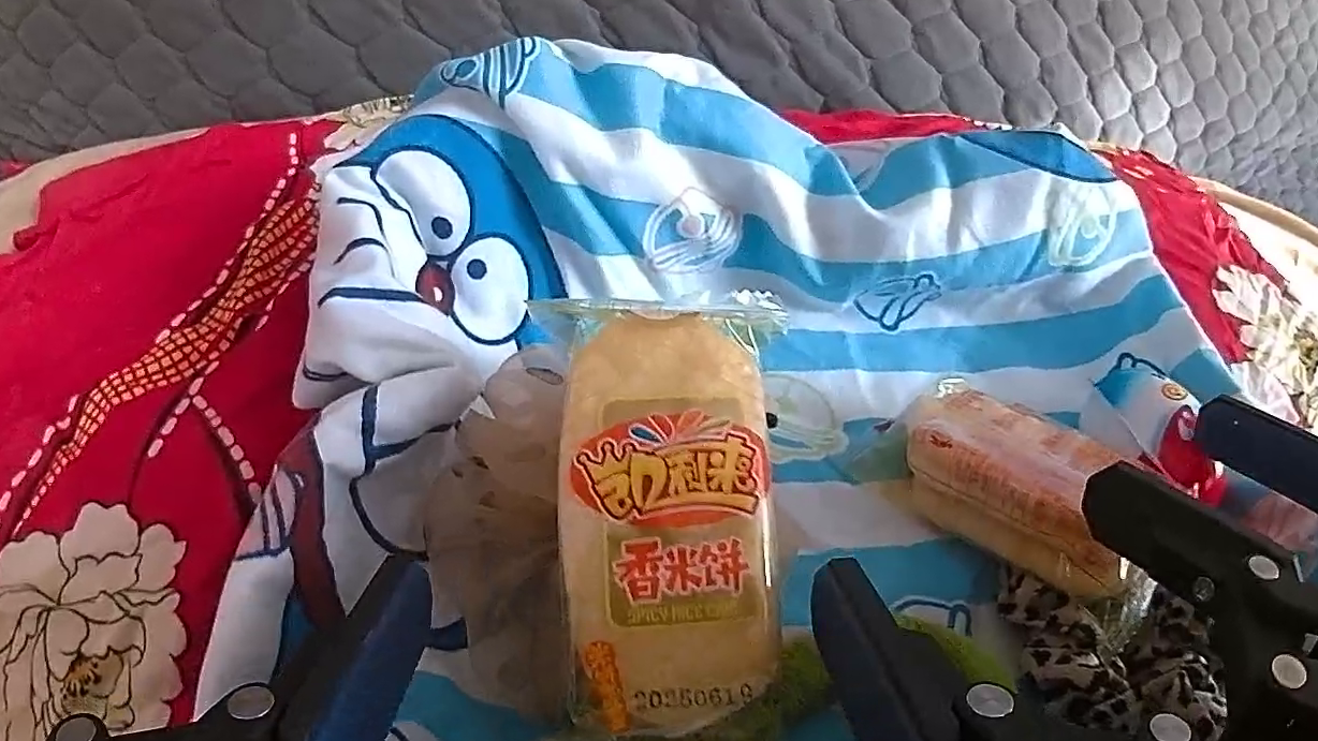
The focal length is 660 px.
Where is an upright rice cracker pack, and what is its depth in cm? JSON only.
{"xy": [671, 528], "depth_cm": 11.3}
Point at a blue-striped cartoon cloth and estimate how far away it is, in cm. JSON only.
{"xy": [746, 238], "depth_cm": 21.5}
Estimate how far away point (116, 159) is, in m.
0.272
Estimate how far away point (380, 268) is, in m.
0.156
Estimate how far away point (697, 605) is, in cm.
10.9
